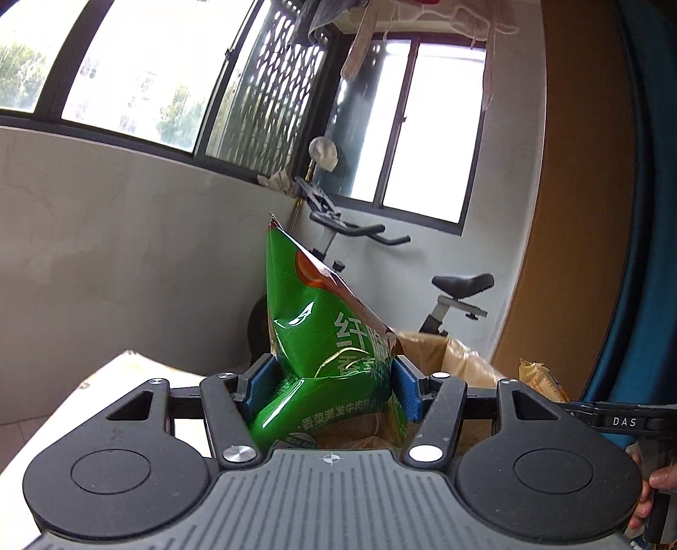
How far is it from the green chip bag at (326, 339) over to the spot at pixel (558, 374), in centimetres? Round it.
85 centimetres

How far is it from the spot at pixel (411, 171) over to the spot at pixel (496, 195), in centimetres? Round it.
52 centimetres

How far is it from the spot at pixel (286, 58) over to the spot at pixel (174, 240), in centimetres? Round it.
135 centimetres

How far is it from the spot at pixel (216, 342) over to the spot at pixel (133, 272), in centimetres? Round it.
61 centimetres

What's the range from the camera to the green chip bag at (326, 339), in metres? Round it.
0.11 metres

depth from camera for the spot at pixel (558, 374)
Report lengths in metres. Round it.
0.67 metres

